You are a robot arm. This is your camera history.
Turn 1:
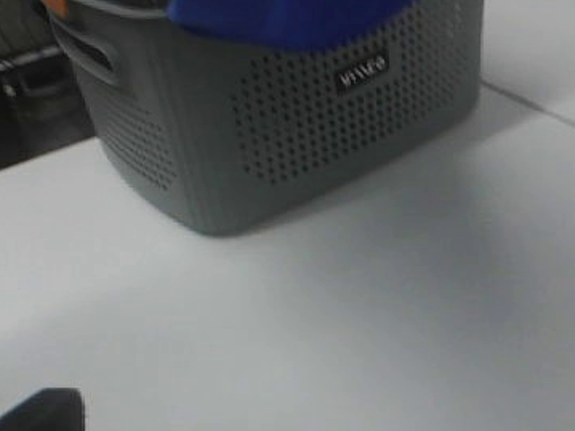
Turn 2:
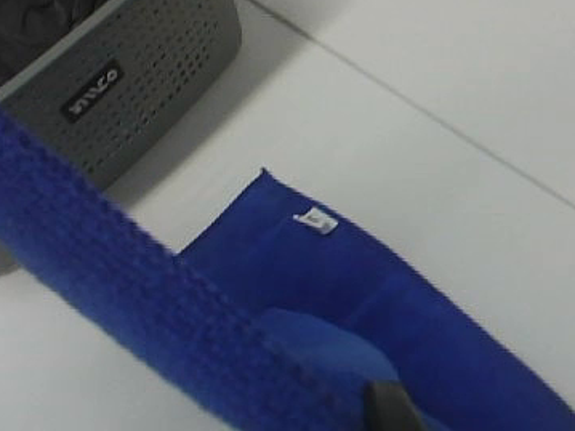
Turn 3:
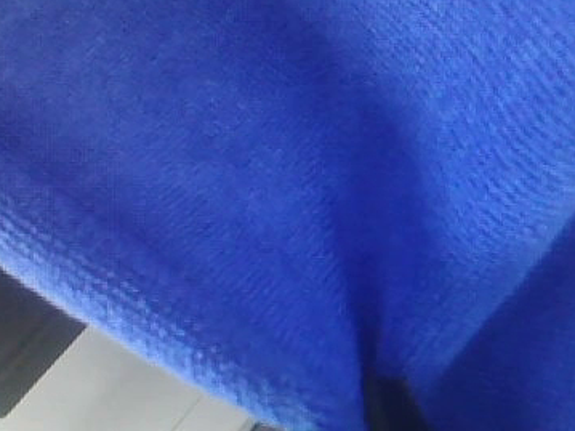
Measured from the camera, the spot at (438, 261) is 12.5 centimetres away.
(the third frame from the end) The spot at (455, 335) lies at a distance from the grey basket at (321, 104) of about 21.5 centimetres.
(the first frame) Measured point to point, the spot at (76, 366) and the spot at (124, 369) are 3.4 centimetres apart.
